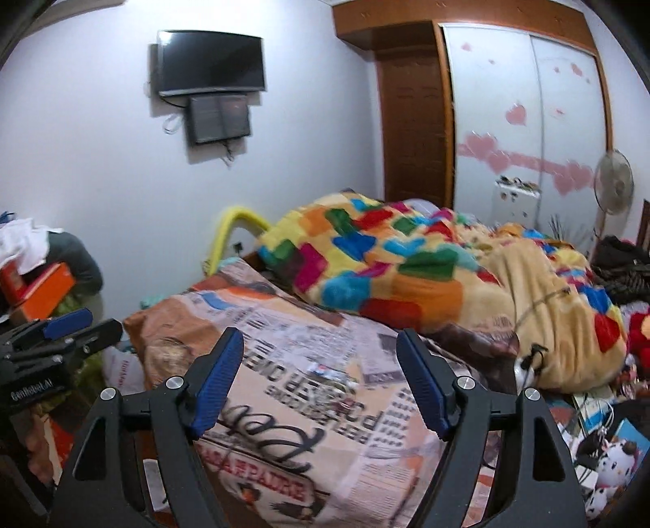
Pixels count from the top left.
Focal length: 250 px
Estimate the distance from the camera to the point at [492, 184]. Tell me briefly.

Roughly 1.57 m.

Calculate the distance from the point at [173, 218] to the point at [400, 129]. Answer in a sentence.

The distance is about 2.49 m.

What is the depth value of the point at [347, 87]? Tell me briefly.

Estimated at 2.01 m.

State how much farther from the camera the point at [400, 129] is than the point at [173, 218]. Answer in a sentence.

It's 1.24 m farther away.

Tell me if the point at [457, 186] is nearer to the camera than 4 m. Return a boolean.

True

